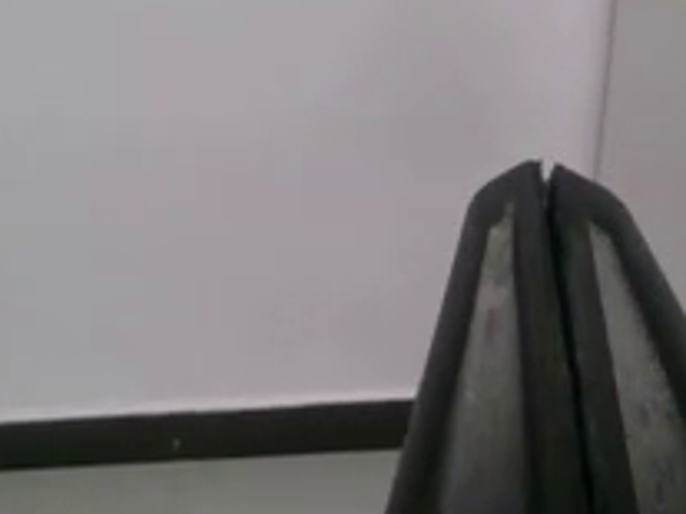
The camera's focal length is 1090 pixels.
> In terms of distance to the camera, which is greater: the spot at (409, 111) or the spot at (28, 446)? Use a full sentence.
Of the spot at (409, 111) and the spot at (28, 446), the one with the larger depth is the spot at (28, 446).
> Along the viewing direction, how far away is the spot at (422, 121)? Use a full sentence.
The distance from the camera to the spot at (422, 121) is 792 mm.
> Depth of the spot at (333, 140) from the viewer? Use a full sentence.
The photo places the spot at (333, 140) at a depth of 804 mm.
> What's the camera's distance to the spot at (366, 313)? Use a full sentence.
The spot at (366, 313) has a depth from the camera of 922 mm.
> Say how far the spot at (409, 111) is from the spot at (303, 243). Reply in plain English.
Straight-line distance, the spot at (409, 111) to the spot at (303, 243): 148 mm.
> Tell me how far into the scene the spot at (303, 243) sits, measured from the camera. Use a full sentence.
In this image, the depth of the spot at (303, 243) is roughly 869 mm.
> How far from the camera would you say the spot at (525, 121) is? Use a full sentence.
The distance between the lens and the spot at (525, 121) is 791 mm.
